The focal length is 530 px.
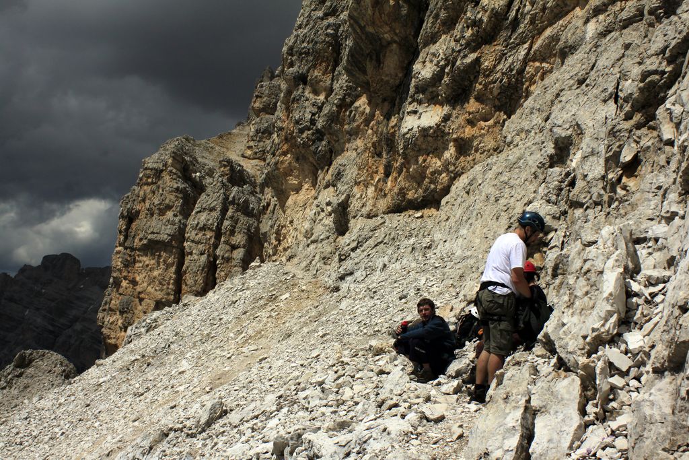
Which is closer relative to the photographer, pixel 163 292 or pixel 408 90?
pixel 408 90

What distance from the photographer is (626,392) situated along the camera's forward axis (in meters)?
4.27

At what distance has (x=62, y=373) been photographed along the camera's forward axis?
28.9m

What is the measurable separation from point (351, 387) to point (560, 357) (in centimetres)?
367

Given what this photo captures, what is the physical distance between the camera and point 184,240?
4509cm

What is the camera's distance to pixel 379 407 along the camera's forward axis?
7.00 m

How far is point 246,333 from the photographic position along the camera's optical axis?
719 inches

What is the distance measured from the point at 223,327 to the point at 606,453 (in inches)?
679

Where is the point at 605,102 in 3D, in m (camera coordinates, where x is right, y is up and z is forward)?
(4.78, 2.32, 9.67)

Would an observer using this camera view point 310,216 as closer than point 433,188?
No

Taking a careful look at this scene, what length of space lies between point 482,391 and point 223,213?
133 feet

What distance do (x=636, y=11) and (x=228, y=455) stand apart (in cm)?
1184

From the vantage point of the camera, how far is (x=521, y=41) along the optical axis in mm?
15242

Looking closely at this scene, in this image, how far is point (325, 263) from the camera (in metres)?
22.1

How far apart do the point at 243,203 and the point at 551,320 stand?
1566 inches

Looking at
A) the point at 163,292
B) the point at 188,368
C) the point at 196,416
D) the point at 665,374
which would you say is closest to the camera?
the point at 665,374

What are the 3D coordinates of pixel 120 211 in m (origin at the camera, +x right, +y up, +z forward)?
(-20.46, 1.66, 48.41)

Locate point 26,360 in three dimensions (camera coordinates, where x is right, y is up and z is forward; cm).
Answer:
(-1750, -718, 2912)

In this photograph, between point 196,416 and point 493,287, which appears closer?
point 493,287

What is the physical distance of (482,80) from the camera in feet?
53.2

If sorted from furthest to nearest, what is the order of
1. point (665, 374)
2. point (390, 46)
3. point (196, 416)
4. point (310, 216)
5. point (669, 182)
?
point (310, 216) → point (390, 46) → point (196, 416) → point (669, 182) → point (665, 374)

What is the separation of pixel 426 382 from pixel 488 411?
1.86 meters

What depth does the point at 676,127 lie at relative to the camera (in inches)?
253
